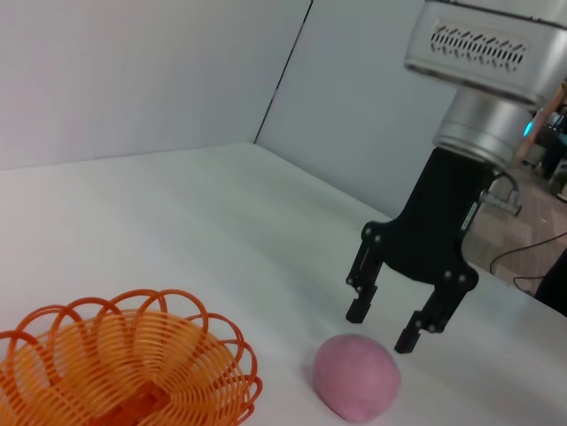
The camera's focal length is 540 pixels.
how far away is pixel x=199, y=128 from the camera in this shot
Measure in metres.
0.751
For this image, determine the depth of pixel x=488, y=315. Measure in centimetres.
65.4
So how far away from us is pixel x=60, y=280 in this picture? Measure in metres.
0.397
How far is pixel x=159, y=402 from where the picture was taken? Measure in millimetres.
328
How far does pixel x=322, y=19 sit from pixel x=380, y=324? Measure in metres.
0.505
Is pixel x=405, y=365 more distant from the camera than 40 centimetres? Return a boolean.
True
